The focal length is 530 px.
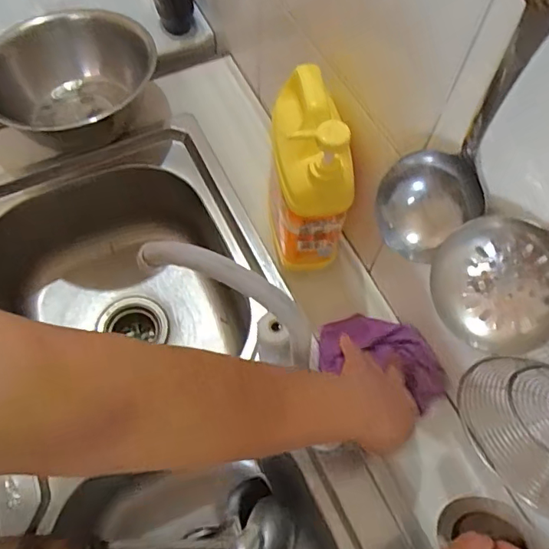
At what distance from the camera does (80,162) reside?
729mm

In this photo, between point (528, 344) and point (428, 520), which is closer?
point (528, 344)

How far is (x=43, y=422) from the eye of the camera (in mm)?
276

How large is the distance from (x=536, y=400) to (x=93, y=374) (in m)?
0.334

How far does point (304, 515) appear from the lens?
2.241 feet

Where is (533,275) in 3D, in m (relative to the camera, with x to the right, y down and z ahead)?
(0.186, 0.000, 0.393)

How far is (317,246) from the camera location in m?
0.587

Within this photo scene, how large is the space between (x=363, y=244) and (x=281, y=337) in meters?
0.188

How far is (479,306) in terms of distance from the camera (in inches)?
16.26

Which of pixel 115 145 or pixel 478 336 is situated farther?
pixel 115 145

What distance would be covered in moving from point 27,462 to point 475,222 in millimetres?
331

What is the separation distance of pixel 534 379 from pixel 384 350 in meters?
0.198

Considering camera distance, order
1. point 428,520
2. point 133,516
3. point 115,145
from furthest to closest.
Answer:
1. point 115,145
2. point 133,516
3. point 428,520

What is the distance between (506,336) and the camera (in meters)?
0.386

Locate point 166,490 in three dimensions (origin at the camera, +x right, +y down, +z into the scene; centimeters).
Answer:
(-13.5, 26.6, 66.2)

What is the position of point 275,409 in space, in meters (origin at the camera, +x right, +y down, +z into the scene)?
(0.000, 0.094, 0.378)

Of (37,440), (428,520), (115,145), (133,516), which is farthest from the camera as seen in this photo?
(115,145)

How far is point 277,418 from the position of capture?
37.9 centimetres

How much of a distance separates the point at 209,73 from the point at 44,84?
25.9cm

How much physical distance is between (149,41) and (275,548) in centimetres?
67.2

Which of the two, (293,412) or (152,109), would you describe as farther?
(152,109)

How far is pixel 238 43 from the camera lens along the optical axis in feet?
3.150

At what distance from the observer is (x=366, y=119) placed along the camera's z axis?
591 mm
